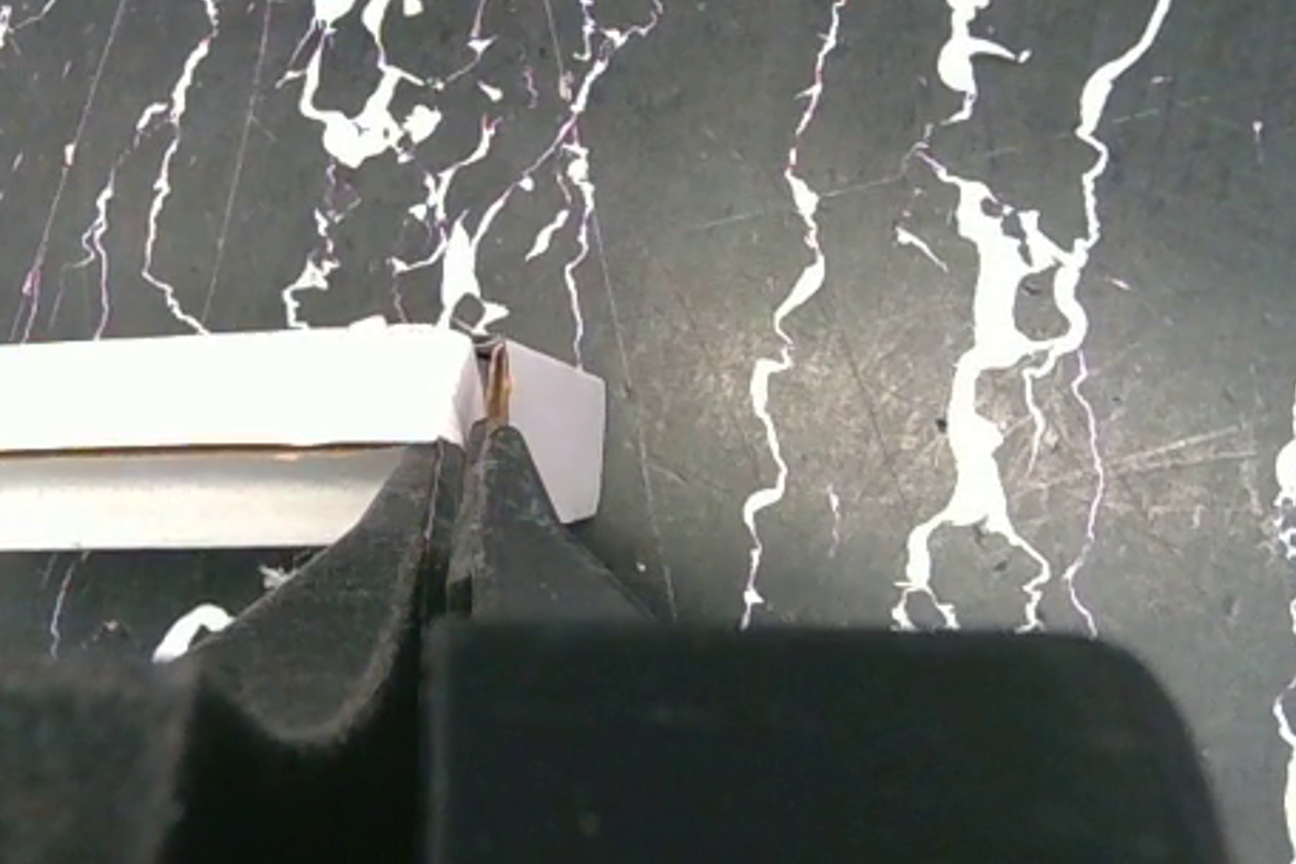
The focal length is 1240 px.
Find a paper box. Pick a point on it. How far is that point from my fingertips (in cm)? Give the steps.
Where the fingertips would meet: at (465, 455), depth ≈ 14.9 cm
Paper box: at (214, 439), depth ≈ 14.5 cm
Forward = object depth - fingertip depth = 14.5 - 14.9 = -0.4 cm
Right of the fingertips ≈ -2.9 cm
Down from the fingertips ≈ -0.2 cm
Total distance = √(forward² + right² + down²) = √((-0.4)² + (-2.9)² + (-0.2)²) = 2.9 cm
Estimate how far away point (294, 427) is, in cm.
14.4
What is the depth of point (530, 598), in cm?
9.0
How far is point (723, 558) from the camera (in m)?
0.22
